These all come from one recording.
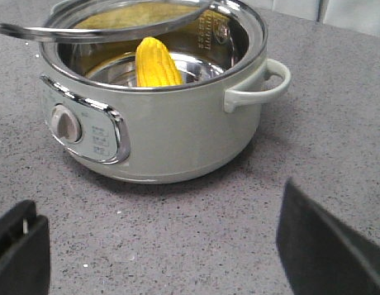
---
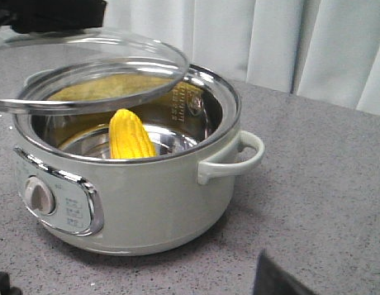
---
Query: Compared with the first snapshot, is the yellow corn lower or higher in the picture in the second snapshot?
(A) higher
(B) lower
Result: B
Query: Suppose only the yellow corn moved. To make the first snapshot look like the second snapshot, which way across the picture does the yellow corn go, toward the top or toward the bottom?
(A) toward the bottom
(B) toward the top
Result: A
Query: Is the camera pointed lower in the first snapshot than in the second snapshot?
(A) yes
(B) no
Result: A
